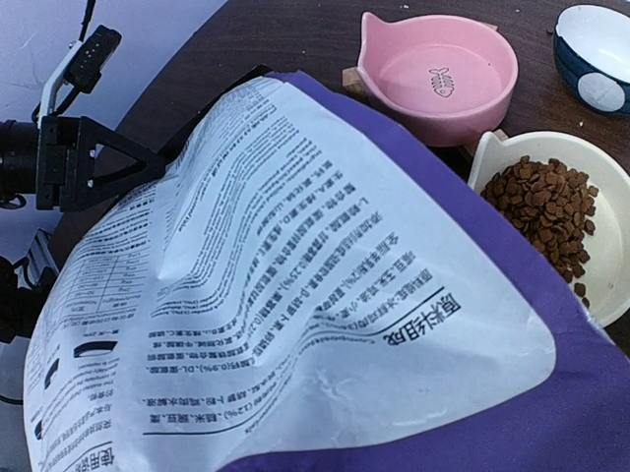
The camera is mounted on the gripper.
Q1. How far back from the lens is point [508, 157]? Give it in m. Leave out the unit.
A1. 0.191

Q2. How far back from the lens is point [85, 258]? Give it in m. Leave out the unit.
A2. 0.164

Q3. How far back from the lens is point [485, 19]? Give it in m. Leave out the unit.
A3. 0.292

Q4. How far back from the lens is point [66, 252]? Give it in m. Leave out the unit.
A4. 0.390

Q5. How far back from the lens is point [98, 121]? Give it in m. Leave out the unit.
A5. 0.456

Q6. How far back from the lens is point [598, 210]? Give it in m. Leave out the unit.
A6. 0.170

